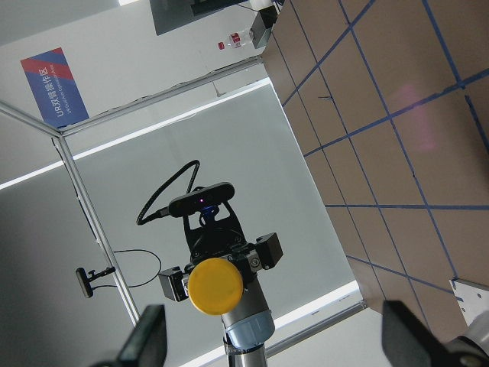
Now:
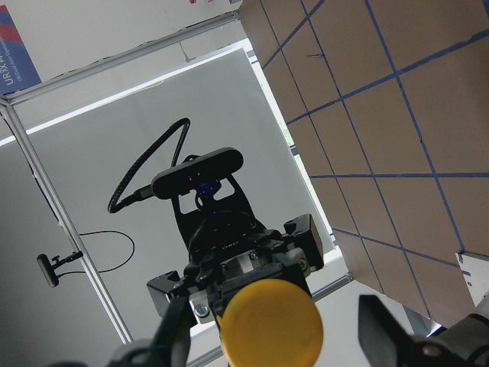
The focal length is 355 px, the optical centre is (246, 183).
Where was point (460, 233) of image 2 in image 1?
[452, 261]
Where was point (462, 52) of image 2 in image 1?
[438, 102]
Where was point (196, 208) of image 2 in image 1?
[200, 225]
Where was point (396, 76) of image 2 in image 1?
[390, 119]
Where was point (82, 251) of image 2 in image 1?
[114, 267]
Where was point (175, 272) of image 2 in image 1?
[178, 267]
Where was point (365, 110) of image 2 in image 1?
[368, 147]
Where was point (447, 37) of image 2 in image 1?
[425, 89]
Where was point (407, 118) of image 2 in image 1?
[401, 156]
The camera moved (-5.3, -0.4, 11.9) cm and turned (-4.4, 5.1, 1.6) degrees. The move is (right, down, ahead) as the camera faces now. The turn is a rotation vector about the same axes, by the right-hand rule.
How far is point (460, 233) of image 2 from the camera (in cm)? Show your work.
Match in image 1: (452, 261)
Lens distortion: small
Without the rotation = (452, 261) rotated by (4.4, -5.1, -1.6) degrees = (411, 225)
Parallax in x = 411 − 460 = -49 px
Pixels from centre = 411 − 246 = 165 px
Depth = (focal length × move right − pixels from centre × move ahead) / parallax = (355 × (-5.3) − 165 × 11.9) / (-49) = (-1881.5 − 1963.5) / (-49) = -3845 / (-49) = 78.5 cm
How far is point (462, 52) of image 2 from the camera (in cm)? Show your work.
Match in image 1: (438, 102)
Lens distortion: small
Without the rotation = (438, 102) rotated by (4.4, -5.1, -1.6) degrees = (400, 72)
Parallax in x = 400 − 462 = -62 px
Pixels from centre = 400 − 246 = 154 px
Depth = (focal length × move right − pixels from centre × move ahead) / parallax = (355 × (-5.3) − 154 × 11.9) / (-62) = (-1881.5 − 1832.6) / (-62) = -3714.1 / (-62) = 59.9 cm
